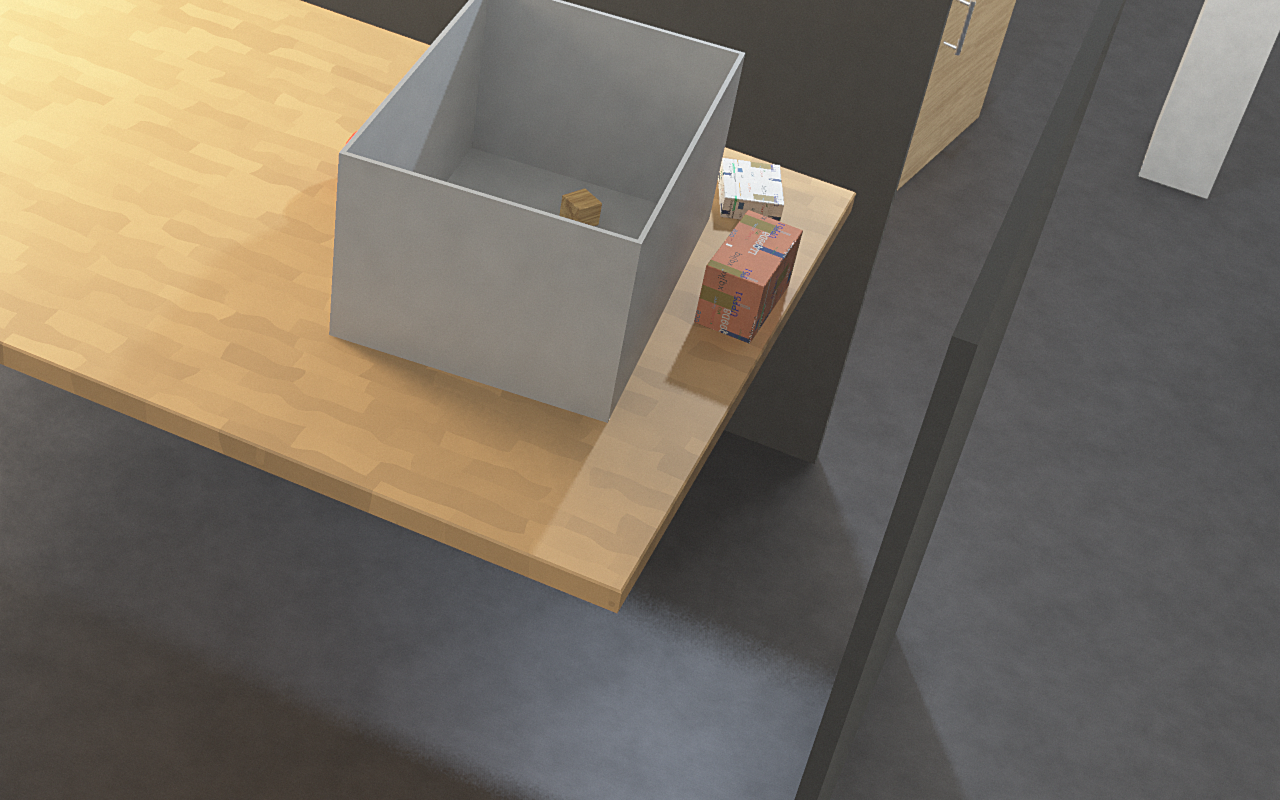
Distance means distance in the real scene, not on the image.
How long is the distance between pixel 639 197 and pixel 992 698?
0.927m

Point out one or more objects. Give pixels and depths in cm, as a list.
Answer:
- box (750,189): 209.4 cm

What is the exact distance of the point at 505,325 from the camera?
5.728 feet

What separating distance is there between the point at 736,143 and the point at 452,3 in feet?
1.520

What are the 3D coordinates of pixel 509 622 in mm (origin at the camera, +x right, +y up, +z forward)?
(-181, -309, 2485)

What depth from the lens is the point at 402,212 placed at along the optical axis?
5.576 feet

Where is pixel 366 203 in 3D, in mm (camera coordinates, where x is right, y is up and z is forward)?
(-261, 187, 1706)

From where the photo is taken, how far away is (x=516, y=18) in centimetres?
199.6

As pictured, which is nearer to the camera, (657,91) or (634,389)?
(634,389)

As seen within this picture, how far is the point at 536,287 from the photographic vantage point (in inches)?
67.20

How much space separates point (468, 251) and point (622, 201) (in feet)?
1.351

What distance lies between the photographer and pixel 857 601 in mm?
2621

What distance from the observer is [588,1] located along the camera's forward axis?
251.6 centimetres

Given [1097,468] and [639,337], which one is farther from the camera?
[1097,468]

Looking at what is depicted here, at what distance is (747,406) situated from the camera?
9.263ft

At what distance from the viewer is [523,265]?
1.696 meters

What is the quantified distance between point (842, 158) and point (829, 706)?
1.116 m

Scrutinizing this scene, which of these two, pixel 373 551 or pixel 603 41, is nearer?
pixel 603 41
